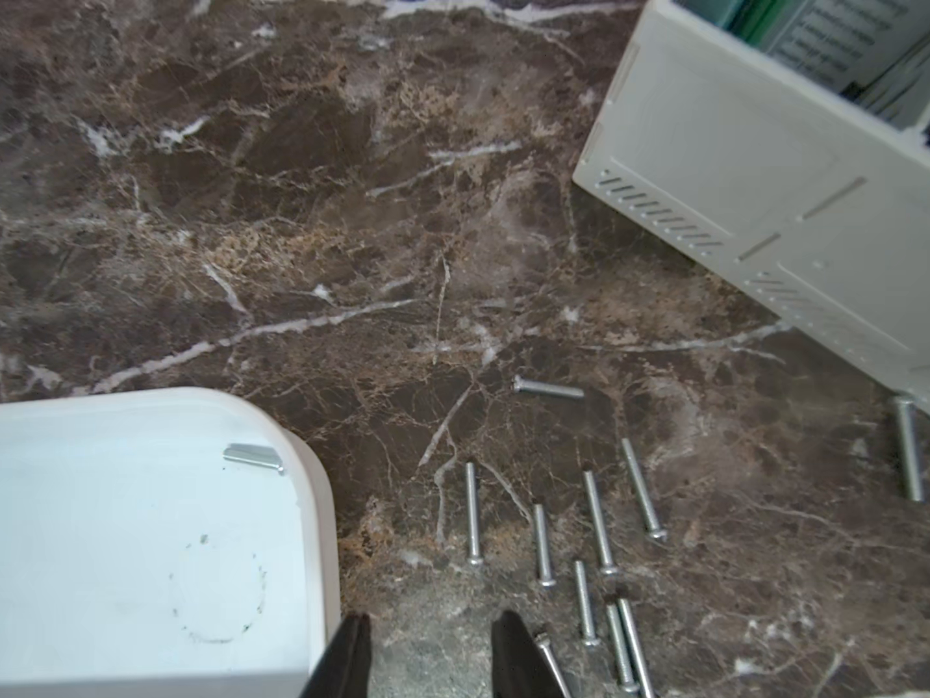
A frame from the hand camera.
Euclidean distance, fingertips → the screw located at x=590, y=480, in centimeters? Just the number.
=> 13.1
